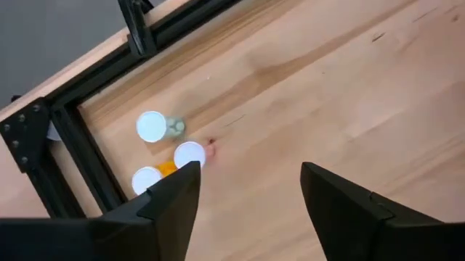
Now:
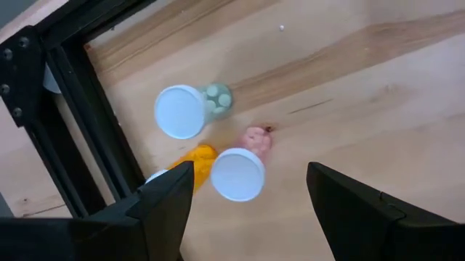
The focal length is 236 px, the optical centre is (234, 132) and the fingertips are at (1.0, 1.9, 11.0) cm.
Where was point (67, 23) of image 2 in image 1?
[69, 92]
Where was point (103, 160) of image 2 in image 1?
[95, 185]
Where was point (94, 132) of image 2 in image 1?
[87, 165]
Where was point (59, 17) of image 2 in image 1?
[63, 89]
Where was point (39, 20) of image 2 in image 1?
[48, 93]
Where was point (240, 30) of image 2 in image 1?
[183, 82]
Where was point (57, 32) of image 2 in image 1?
[61, 99]
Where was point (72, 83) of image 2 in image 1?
[70, 131]
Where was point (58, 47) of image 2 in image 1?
[61, 108]
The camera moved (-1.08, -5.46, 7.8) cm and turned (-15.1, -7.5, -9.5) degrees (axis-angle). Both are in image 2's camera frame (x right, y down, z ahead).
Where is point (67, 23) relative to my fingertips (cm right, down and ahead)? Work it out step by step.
Match in image 1: (69, 92)
Lens distortion: small
Corrected for the turn = (69, 92) rotated by (15.1, 7.5, 9.5) degrees = (112, 4)
Disparity in x = 112 - 67 = 45 px
Pixels from centre = 112 - 234 = -122 px
Depth = (focal length × move right - pixels from centre × move ahead) / disparity = (236 × (-1.08) - (-122) × 7.8) / 45 = (-254.88 - (-951.6)) / 45 = 696.72 / 45 = 15.5 cm
Right of the camera ≈ -11.1 cm
Down from the camera ≈ -7.3 cm
From the fingertips = (right, down, depth) - fingertips = (-11.1, -7.3, 15.5) - (1.0, 1.9, 11.0) = (-12.1, -9.2, 4.5) cm
Between the fingers? no
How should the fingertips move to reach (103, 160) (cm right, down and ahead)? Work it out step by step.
Match in image 1: (95, 185)
Lens distortion: small
Corrected for the turn = (95, 185) rotated by (15.1, 7.5, 9.5) degrees = (134, 101)
Disparity in y = 101 - 160 = -59 px
Pixels from centre = 101 - 132 = -31 px
Depth = (focal length × move down - pixels from centre × move ahead) / disparity = (236 × (-5.46) - (-31) × 7.8) / (-59) = (-1288.56 - (-241.8)) / (-59) = -1046.76 / (-59) = 17.7 cm
Right of the camera = (x - centre x) × depth / focal length = (103 - 234) × 17.7 / 236 = -9.8 cm
Down from the camera = (y - centre y) × depth / focal length = (160 - 132) × 17.7 / 236 = 2.1 cm
From the fingertips = (right, down, depth) - fingertips = (-9.8, 2.1, 17.7) - (1.0, 1.9, 11.0) = (-10.8, 0.2, 6.7) cm
Between the fingers? no
